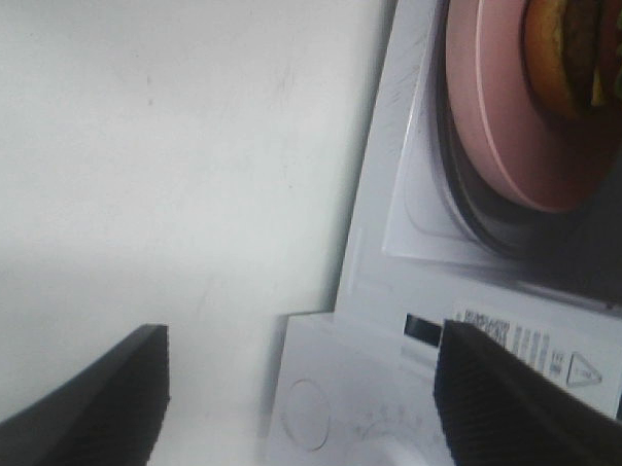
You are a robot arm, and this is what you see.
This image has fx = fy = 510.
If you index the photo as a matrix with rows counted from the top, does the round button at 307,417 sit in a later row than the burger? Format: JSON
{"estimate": "yes"}
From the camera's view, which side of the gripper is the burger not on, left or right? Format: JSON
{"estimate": "left"}
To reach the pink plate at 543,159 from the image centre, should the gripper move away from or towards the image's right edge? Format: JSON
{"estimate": "towards"}
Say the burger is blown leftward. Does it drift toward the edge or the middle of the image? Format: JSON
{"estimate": "the middle"}
